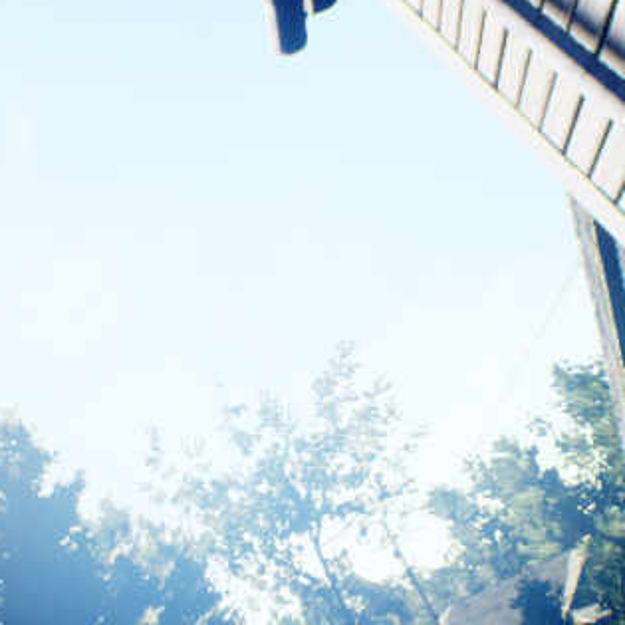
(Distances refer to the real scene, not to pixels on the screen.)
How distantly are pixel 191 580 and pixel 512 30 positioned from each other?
21097mm

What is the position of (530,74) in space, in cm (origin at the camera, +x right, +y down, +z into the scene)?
(89, -100, 303)

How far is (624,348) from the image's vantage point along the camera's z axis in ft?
10.9

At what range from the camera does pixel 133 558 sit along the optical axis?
16.3 meters

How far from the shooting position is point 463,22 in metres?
3.32

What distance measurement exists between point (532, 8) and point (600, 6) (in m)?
0.28

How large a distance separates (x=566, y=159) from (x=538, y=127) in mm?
212

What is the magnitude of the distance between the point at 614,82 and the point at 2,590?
10139 mm

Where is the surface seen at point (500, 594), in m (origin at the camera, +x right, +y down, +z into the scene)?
(13.55, 21.22, 48.34)

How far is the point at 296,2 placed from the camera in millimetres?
4430

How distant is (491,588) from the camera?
49.3 m

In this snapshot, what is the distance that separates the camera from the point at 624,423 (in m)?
3.55

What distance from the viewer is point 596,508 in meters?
77.3

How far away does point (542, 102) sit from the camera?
3.03 metres

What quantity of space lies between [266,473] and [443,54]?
109ft

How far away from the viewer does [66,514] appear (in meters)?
11.1

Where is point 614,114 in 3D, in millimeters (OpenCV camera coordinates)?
(1006, -666, 2477)
